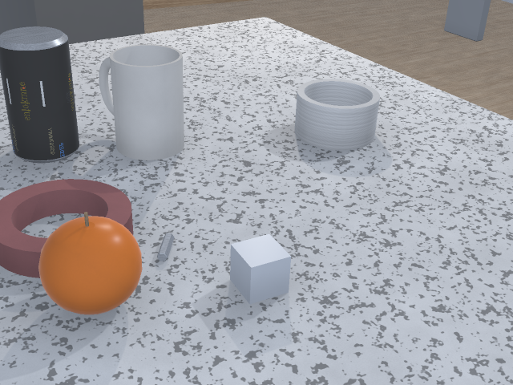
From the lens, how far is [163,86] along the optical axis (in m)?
0.642

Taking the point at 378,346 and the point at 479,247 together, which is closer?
the point at 378,346

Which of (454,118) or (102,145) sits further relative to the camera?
(454,118)

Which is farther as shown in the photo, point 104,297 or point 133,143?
point 133,143

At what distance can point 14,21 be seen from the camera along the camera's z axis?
192.1 cm

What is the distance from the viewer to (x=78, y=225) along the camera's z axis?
1.460 ft

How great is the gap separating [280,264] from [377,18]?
345.8cm

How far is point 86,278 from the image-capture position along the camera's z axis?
42.7 centimetres

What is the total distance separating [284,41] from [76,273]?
71.7 centimetres

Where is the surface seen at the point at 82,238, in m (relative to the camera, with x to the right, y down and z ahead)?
(-0.115, 0.030, 0.434)

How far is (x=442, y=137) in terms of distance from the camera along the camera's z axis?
75.1 cm

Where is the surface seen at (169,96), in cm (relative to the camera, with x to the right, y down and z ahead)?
(-8.6, -9.5, 65.2)

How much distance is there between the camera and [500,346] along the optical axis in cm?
45.0

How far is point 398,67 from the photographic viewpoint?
295.7 cm

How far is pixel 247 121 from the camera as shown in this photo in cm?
77.1

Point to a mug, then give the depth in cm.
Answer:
(145, 100), 64.3 cm

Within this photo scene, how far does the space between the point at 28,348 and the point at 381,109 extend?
53.3 centimetres

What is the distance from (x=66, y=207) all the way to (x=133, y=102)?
131 mm
